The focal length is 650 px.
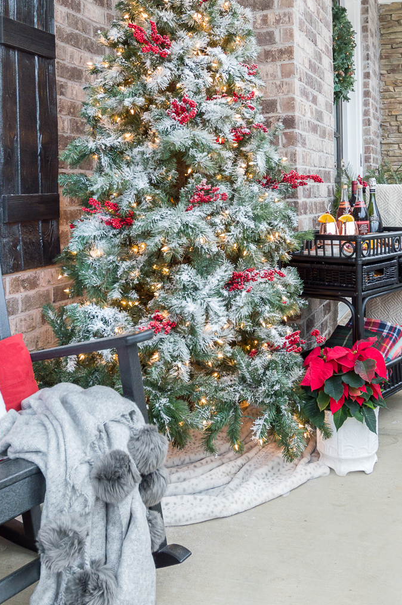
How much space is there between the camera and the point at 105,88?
91.5 inches

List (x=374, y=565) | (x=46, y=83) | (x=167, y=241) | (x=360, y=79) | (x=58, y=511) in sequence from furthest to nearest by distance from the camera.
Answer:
(x=360, y=79) > (x=46, y=83) > (x=167, y=241) > (x=374, y=565) > (x=58, y=511)

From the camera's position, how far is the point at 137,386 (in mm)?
1669

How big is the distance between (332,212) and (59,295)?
1719mm

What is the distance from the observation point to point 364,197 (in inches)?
129

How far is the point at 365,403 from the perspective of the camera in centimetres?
220

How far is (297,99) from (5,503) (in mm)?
2272

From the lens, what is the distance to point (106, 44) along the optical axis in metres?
2.33

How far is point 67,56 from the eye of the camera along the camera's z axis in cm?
274

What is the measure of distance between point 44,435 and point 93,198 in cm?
102

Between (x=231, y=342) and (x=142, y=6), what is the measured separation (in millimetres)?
1279

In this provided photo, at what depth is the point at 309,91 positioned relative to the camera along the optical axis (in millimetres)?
3186

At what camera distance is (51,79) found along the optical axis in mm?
2595

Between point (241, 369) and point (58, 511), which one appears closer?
point (58, 511)

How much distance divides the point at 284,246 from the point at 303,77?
3.42 feet

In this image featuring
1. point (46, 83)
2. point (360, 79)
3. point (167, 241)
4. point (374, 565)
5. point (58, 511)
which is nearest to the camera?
point (58, 511)

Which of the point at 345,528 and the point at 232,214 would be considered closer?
the point at 345,528

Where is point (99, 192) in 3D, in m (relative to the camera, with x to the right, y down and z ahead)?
(-0.35, -0.39, 2.27)

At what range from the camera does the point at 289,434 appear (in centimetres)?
226

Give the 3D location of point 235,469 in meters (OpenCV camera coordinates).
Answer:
(0.12, 0.58, 2.32)

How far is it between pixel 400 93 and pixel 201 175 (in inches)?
183

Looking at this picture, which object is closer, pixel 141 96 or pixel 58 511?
pixel 58 511

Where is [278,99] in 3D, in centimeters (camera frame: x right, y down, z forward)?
(36, -93, 294)
